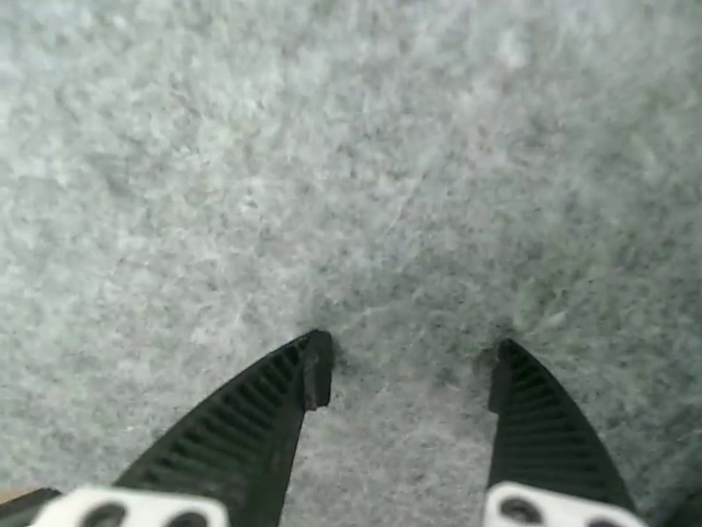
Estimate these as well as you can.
In this picture, how far from the camera is the spot at pixel (289,237), in m? Reply in plain English. -> The z-distance from the camera to the spot at pixel (289,237) is 0.129 metres.
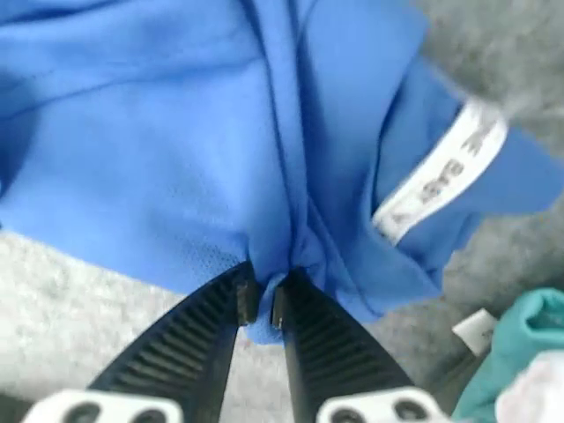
In this picture, how far from the camera is the spot at pixel (484,382), in m? Reply in plain English. -> The z-distance from the camera to the spot at pixel (484,382) is 0.128 metres.
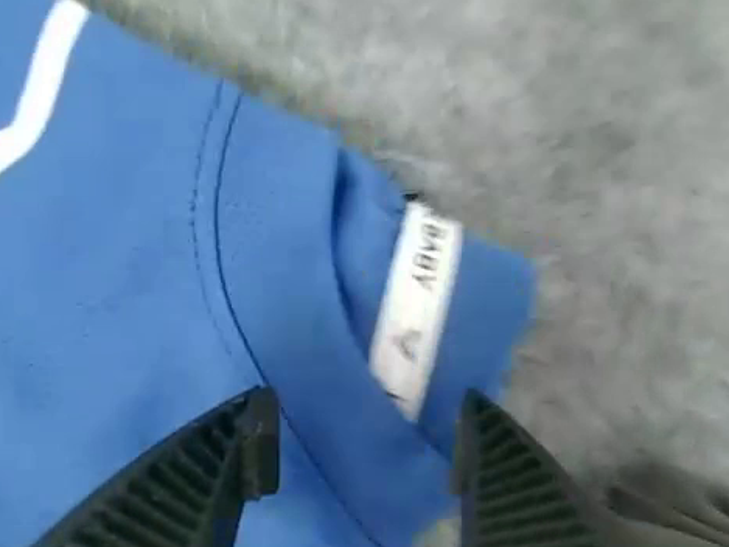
In this picture, how far from the camera is the spot at pixel (207,218), in m? Reply in plain English. -> The z-distance from the camera to the spot at pixel (207,218) is 0.129 metres.
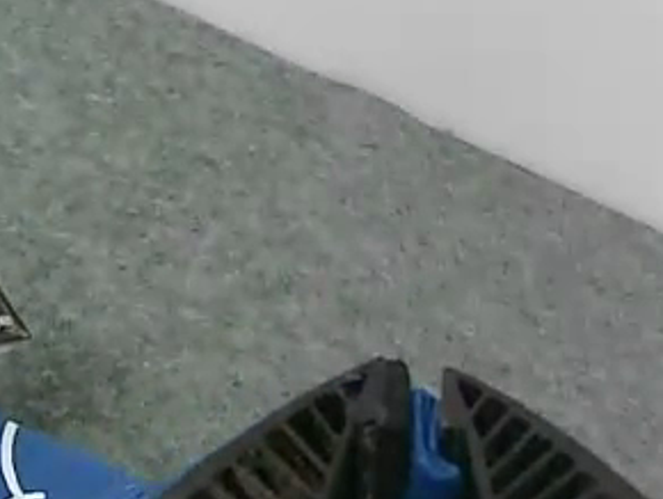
In this picture, how far from the camera is the spot at pixel (220,12), in m? Reply in plain English. -> The z-distance from the camera to the spot at pixel (220,12) is 0.570 metres.
